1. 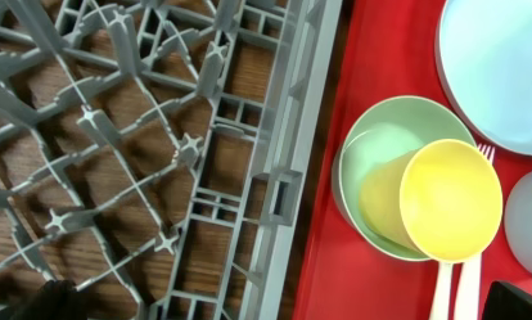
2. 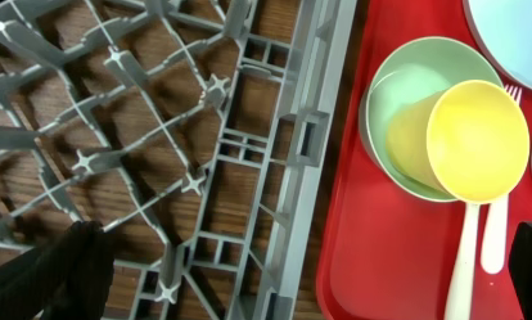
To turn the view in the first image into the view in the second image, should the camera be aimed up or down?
down
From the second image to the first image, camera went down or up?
up
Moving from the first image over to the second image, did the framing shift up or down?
down
